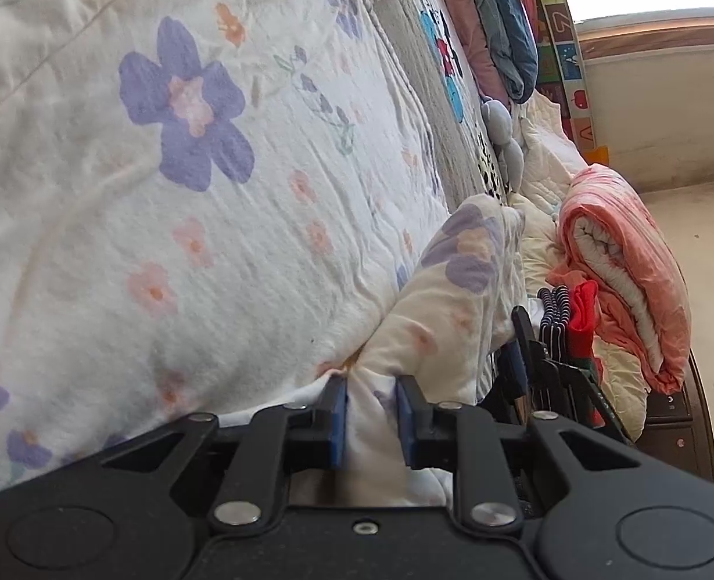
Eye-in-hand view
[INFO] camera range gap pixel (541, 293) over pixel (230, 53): 54.2 centimetres
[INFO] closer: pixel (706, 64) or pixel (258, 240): Pixel (258, 240)
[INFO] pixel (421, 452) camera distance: 9.6 centimetres
